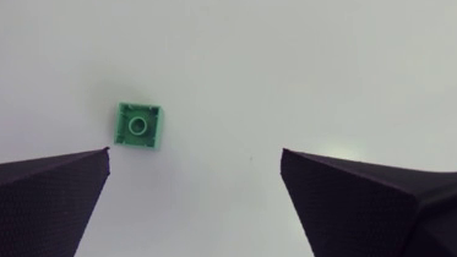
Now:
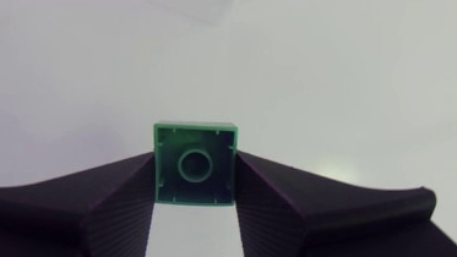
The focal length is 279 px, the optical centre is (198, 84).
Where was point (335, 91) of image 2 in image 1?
[322, 4]
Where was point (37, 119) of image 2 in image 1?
[24, 39]
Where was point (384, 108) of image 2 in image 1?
[377, 25]
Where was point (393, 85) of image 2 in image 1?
[385, 6]
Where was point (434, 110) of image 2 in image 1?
[432, 37]
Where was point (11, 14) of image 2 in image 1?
out of view
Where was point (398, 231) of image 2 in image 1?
on the gripper
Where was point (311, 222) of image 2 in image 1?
on the gripper
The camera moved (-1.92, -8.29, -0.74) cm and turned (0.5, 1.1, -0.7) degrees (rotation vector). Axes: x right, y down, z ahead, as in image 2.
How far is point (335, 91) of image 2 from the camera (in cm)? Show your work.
Same point in image 1: (322, 4)
Lens distortion: too large to triangulate
Depth by eye ≈ 26.1 cm
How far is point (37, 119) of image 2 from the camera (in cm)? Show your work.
Same point in image 1: (24, 39)
Lens distortion: too large to triangulate
Depth by eye ≈ 25.1 cm
